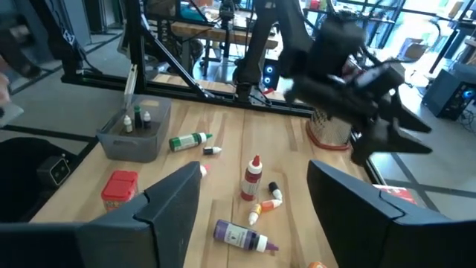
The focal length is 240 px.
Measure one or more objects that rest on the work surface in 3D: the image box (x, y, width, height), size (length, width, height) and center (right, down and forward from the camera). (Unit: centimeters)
1. red glue bottle: [240, 155, 23, 46]; [3.4, 2.1, 10.8]; [2.8, 10.0, 51.1] cm
2. orange paint tube: [260, 200, 22, 12]; [4.6, 1.7, 1.8]; [7.1, 15.6, 52.2] cm

